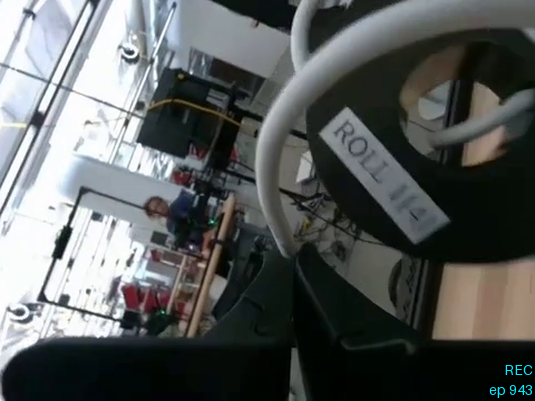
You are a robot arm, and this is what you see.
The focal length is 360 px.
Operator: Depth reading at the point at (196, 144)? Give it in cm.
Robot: 264 cm
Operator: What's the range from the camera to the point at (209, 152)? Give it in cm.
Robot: 265 cm
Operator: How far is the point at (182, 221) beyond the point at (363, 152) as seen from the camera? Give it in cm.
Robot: 252 cm
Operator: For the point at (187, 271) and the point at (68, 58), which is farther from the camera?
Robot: the point at (68, 58)
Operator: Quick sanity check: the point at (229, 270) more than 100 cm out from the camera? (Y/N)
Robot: Y
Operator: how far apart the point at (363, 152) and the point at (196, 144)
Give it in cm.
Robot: 265 cm
